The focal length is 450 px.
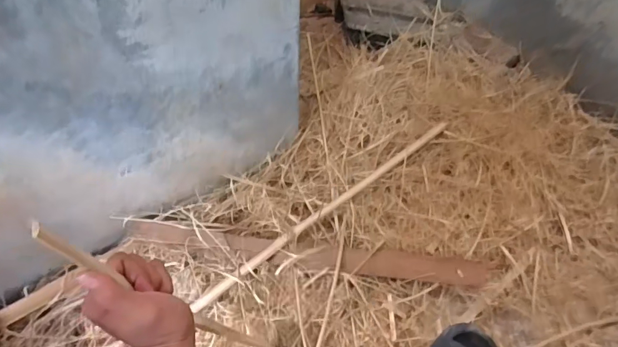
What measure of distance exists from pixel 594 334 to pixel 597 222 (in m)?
0.245

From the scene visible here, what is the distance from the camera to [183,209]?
849 millimetres

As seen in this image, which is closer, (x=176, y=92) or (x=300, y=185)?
(x=176, y=92)

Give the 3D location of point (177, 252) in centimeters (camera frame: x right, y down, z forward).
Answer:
(-24.2, 14.6, 82.5)

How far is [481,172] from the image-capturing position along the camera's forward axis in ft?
3.069

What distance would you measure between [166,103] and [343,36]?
684 mm

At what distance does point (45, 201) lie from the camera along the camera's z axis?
27.80 inches

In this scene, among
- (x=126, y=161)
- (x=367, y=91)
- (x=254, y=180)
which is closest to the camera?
(x=126, y=161)

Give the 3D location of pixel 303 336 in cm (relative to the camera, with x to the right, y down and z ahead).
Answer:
(-1.0, 27.5, 75.4)

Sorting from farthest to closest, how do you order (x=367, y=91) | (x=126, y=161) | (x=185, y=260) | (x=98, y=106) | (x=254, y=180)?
(x=367, y=91) > (x=254, y=180) > (x=185, y=260) > (x=126, y=161) > (x=98, y=106)

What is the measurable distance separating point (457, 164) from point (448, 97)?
177mm

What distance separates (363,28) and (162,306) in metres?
0.969

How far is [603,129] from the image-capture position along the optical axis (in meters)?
1.068

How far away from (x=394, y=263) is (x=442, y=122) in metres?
0.343

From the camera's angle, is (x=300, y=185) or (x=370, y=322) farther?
(x=300, y=185)

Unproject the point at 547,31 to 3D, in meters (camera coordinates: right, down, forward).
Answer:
(0.602, -0.359, 1.115)

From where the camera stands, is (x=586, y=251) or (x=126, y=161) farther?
(x=586, y=251)

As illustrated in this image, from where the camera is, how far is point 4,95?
55.3cm

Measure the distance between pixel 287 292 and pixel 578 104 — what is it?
0.820m

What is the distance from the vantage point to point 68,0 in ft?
1.695

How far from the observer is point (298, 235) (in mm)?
854

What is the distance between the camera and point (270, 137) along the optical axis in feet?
2.929

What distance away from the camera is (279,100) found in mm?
833
